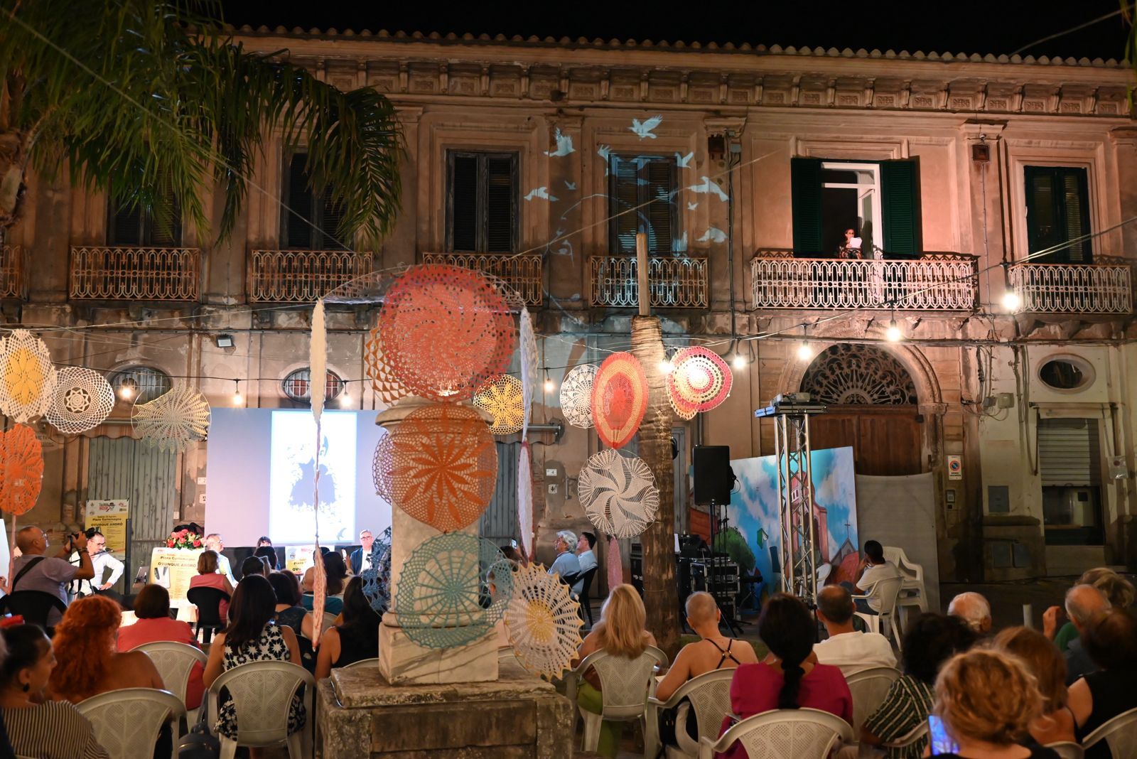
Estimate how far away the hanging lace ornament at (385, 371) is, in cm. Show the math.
Edges: (370, 330), (403, 398)
True span ≈ 30.8 cm
Span in the image = √((403 − 370)² + (398 − 330)²) = 76 px
Focal length ≈ 1020 px
Depth = focal length × true span / span in the image = 1020 × 30.8 / 76 = 413.4 cm
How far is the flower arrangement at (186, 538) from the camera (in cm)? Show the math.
Edges: (166, 541), (202, 542)
True span ≈ 36.2 cm
Span in the image = √((202 − 166)² + (542 − 541)²) = 36 px
Depth = focal length × true span / span in the image = 1020 × 36.2 / 36 = 1025.7 cm
